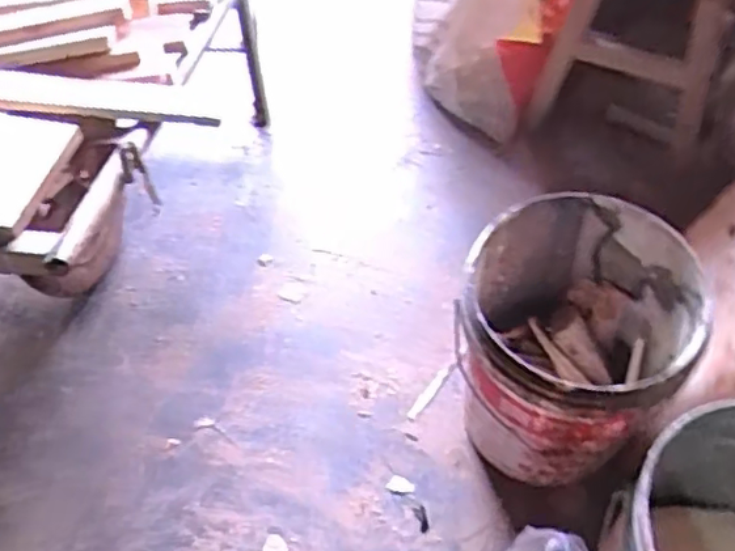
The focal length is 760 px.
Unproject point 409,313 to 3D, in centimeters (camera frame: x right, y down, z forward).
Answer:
(7.8, 7.0, 140.9)

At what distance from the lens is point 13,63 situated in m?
1.10

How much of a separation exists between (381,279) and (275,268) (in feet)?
0.69

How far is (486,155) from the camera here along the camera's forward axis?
1.59m

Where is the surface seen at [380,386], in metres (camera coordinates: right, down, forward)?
(0.023, 0.194, 1.324)

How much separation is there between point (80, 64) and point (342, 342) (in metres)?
0.63

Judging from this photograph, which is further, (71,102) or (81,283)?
(81,283)

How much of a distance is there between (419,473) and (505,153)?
0.69 m

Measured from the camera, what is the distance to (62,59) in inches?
44.47

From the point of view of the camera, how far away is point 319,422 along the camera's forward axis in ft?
4.22

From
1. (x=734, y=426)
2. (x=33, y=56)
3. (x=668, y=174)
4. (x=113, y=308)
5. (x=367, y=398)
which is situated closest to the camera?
(x=734, y=426)

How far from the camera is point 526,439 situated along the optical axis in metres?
1.07

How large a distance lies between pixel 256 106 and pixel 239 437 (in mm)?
860

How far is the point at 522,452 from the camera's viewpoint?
3.638ft

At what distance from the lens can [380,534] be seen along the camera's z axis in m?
1.18

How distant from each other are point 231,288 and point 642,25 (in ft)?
3.14

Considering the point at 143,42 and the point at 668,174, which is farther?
the point at 668,174

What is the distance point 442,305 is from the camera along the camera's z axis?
4.551ft

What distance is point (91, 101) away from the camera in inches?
44.33

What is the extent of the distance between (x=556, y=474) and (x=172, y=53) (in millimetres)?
918

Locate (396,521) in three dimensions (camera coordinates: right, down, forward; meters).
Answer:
(0.045, 0.383, 1.184)

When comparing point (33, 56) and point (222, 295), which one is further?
point (222, 295)

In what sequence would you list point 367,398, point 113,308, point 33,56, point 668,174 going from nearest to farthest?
point 33,56, point 367,398, point 113,308, point 668,174
